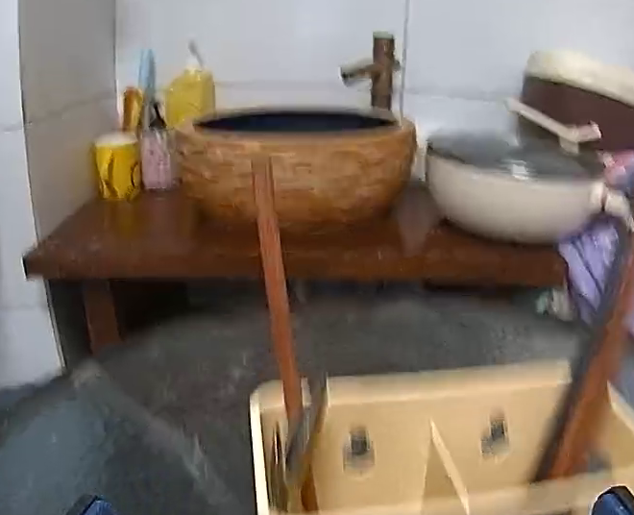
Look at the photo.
Operator: Which one is deeper in the image, the spot at (332, 124) or the spot at (133, 371)?
Robot: the spot at (332, 124)
Operator: Which is closer to the camera if you compare the spot at (609, 171) and the spot at (623, 15)?
Robot: the spot at (609, 171)
Operator: Need to know if the spot at (180, 100) is further from the camera than the spot at (627, 393).
Robot: yes
Operator: Does the gap between the lens and the spot at (383, 368) exceed 90 cm?
Robot: no
Operator: The spot at (133, 371) and the spot at (332, 124): distance, in cm?
Robot: 70.5 cm
